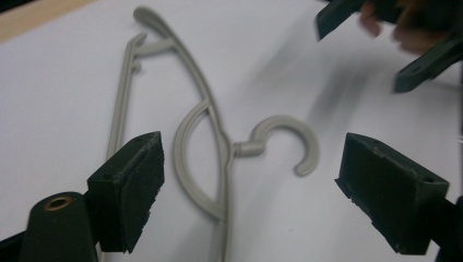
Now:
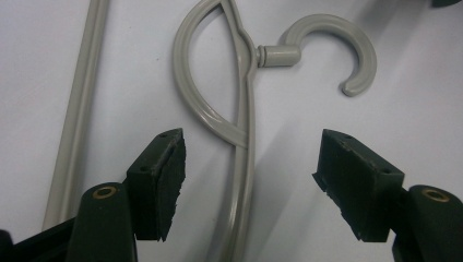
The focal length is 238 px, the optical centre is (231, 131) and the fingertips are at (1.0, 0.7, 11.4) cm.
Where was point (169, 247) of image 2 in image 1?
out of view
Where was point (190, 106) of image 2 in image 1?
[184, 187]
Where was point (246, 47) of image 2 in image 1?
[226, 143]
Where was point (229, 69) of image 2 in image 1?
[214, 160]
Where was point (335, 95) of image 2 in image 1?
[290, 176]
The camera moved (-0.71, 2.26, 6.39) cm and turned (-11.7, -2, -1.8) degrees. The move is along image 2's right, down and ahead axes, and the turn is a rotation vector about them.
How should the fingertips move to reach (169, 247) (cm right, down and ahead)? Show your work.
Match in image 1: out of view, so can't triangulate
Depth ≈ 11.3 cm
Right of the camera = (x - centre x) × depth / focal length = (169 - 231) × 11.3 / 238 = -2.9 cm
Down from the camera = (y - centre y) × depth / focal length = (247 - 131) × 11.3 / 238 = 5.5 cm
Offset = (right, down, depth) - fingertips = (-2.9, 5.5, 11.3) - (1.0, 0.7, 11.4) = (-3.9, 4.8, -0.1) cm
If I closed now, would that point be between the fingertips? no
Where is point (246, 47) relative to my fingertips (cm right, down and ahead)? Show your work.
Match in image 1: (226, 143)
Lens distortion: small
With the camera's turn undone = (226, 143) rotated by (11.7, 2, 1.8) degrees = (235, 94)
Parallax in y = 94 - 47 = 47 px
Pixels from centre = 94 - 131 = -37 px
Depth = (focal length × move down - pixels from centre × move ahead) / parallax = (238 × 2.26 - (-37) × 6.39) / 47 = (537.88 - (-236.43)) / 47 = 774.31 / 47 = 16.5 cm
Right of the camera = (x - centre x) × depth / focal length = (246 - 231) × 16.5 / 238 = 1.0 cm
Down from the camera = (y - centre y) × depth / focal length = (47 - 131) × 16.5 / 238 = -5.8 cm
Offset = (right, down, depth) - fingertips = (1.0, -5.8, 16.5) - (1.0, 0.7, 11.4) = (0.0, -6.5, 5.1) cm
If I closed now, would that point be between the fingertips? no
